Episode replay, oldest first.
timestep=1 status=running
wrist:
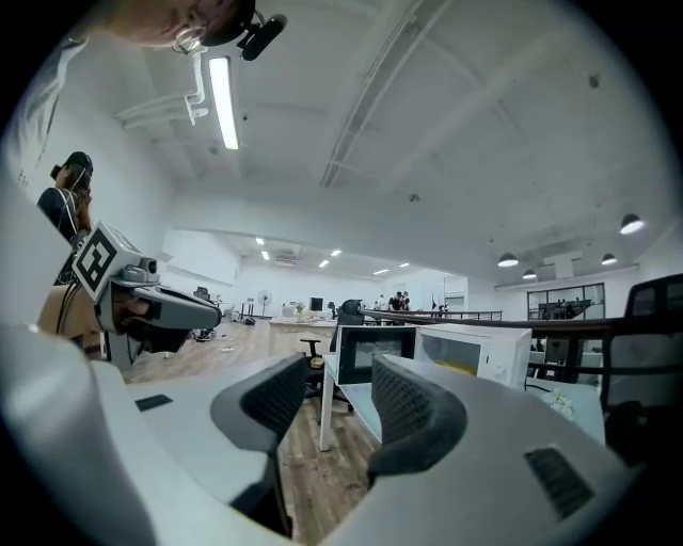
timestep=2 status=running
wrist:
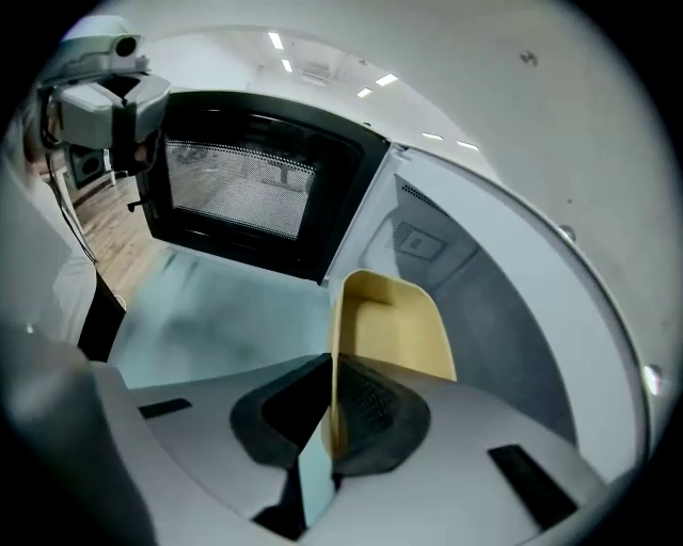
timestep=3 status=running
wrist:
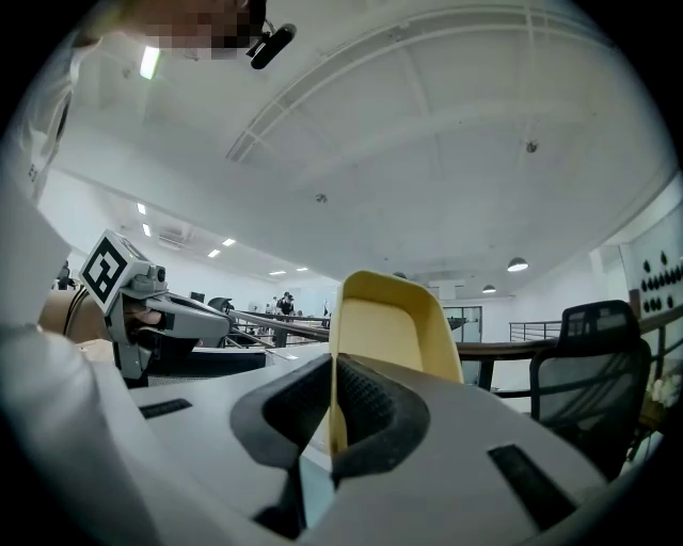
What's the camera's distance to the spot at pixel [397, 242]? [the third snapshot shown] 4.26 m
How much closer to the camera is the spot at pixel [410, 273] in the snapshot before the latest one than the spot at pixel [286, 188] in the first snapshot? 2.39 m
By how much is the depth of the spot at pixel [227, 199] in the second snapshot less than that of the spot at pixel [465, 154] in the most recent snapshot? 1.61 m
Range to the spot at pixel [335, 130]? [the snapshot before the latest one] 0.13 m
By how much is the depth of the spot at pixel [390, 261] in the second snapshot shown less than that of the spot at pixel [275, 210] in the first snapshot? 2.34 m
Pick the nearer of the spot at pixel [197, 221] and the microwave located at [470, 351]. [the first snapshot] the microwave located at [470, 351]
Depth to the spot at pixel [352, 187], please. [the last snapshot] 2.81 m
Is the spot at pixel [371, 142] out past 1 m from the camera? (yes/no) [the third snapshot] yes
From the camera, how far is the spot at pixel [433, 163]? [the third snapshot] 2.15 m
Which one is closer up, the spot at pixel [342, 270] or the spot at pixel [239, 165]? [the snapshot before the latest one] the spot at pixel [239, 165]
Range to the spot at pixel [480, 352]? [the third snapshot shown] 0.52 m
